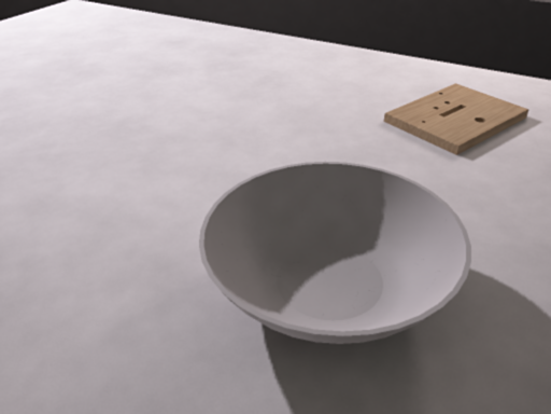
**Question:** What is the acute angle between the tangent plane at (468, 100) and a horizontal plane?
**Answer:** 1 degree

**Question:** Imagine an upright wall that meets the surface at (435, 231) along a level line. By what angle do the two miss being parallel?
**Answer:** 33 degrees

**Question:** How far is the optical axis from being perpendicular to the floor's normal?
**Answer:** 36 degrees

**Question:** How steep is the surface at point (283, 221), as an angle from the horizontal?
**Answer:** 43 degrees

